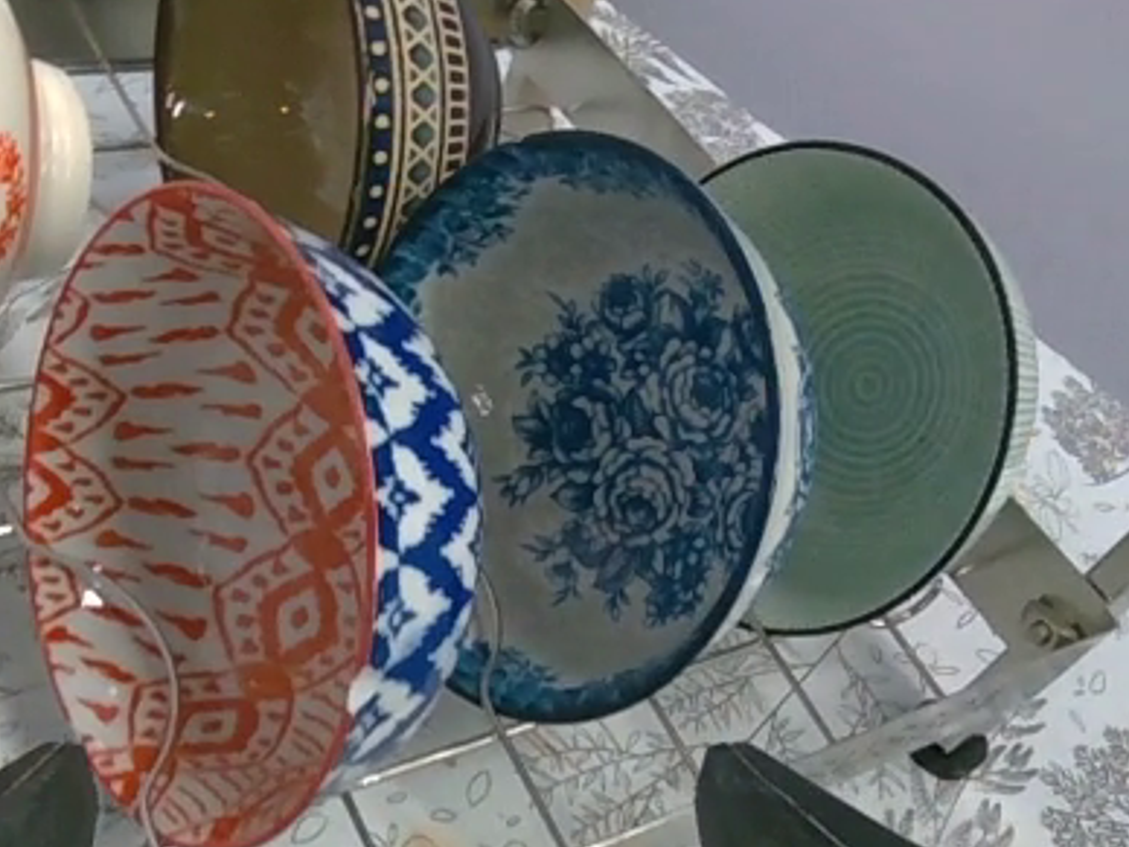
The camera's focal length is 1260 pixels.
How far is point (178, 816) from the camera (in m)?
0.232
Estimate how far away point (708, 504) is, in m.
0.272
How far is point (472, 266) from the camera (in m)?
0.282
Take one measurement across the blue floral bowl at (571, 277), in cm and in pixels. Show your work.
Actual size ≈ 11.1 cm
Edges: (553, 131), (649, 694)
Size in pixels = sqrt((649 - 553)^2 + (694 - 131)^2) = 571 px
